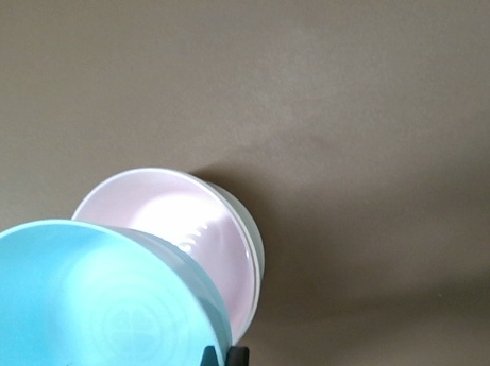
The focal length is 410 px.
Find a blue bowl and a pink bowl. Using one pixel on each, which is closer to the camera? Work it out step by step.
Blue bowl: pixel (83, 326), depth: about 19.5 cm
Pink bowl: pixel (201, 231), depth: about 26.2 cm
Comparison: 19.5 < 26.2
Answer: blue bowl
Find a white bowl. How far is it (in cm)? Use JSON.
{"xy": [252, 231], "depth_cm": 24.1}
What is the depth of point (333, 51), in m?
0.230
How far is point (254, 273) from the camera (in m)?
0.237
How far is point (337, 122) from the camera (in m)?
0.236
